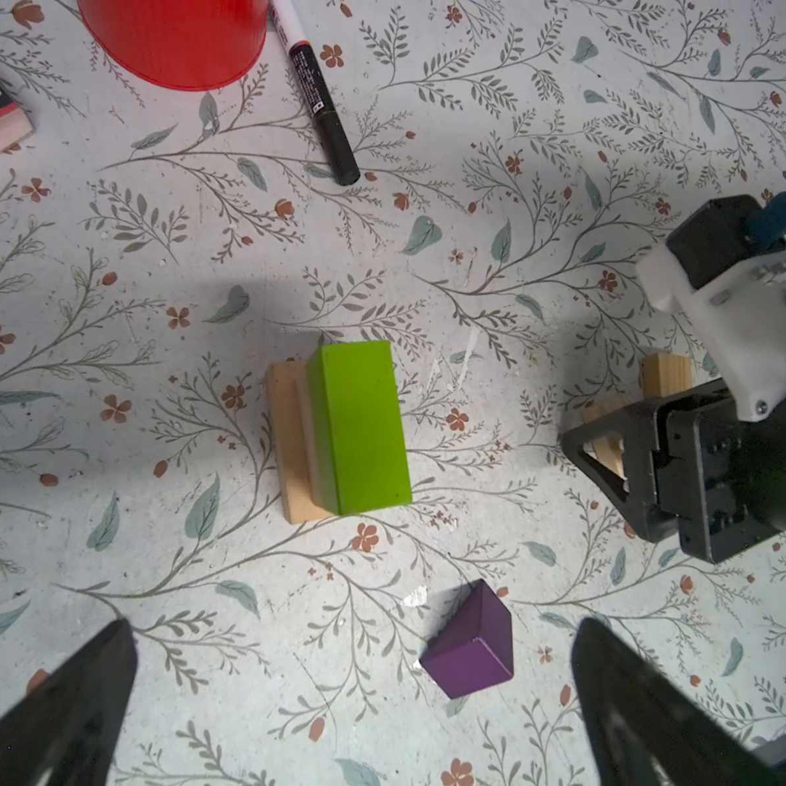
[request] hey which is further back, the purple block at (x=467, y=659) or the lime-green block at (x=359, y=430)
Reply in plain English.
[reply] When the purple block at (x=467, y=659) and the lime-green block at (x=359, y=430) are compared by camera distance, the farther is the purple block.
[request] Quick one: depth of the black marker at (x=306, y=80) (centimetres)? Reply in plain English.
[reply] Relative to the camera, the black marker at (x=306, y=80) sits at a depth of 26.9 centimetres.
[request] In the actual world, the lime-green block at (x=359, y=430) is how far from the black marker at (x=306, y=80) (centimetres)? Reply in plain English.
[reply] Measured point to point, the lime-green block at (x=359, y=430) and the black marker at (x=306, y=80) are 21.8 centimetres apart.
